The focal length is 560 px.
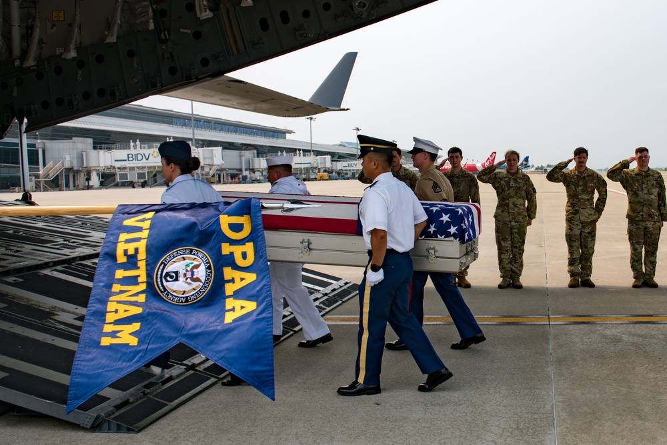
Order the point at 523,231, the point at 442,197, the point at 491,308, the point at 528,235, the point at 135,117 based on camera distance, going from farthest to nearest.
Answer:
the point at 135,117 → the point at 528,235 → the point at 523,231 → the point at 491,308 → the point at 442,197

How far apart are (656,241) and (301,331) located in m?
4.80

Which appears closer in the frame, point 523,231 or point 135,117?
point 523,231

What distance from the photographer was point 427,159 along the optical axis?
17.5 ft

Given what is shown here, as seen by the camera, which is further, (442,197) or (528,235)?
(528,235)

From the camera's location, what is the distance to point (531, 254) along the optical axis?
398 inches

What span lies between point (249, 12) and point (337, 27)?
3.91 ft

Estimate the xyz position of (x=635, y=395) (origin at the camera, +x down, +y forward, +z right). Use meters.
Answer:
(1.14, 3.71, 1.99)

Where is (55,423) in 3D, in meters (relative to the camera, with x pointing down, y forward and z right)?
(1.22, 3.41, -1.68)

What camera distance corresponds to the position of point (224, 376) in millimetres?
4320

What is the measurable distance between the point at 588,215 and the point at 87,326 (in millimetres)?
6290

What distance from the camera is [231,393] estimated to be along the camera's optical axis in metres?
4.00

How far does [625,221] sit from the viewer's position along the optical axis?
589 inches

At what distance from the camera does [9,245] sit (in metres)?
6.92

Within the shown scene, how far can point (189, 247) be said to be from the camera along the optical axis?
3.59 metres

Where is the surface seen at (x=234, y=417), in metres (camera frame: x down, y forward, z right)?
(1.23, 3.56, -0.63)

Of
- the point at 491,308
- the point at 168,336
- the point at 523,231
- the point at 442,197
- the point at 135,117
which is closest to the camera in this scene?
the point at 168,336

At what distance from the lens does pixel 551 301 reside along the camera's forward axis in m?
6.57

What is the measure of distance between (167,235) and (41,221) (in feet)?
23.5

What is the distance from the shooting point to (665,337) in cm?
498

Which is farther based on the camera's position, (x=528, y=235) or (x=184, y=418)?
(x=528, y=235)

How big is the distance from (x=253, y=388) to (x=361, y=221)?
4.75 ft

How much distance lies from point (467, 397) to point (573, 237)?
14.4ft
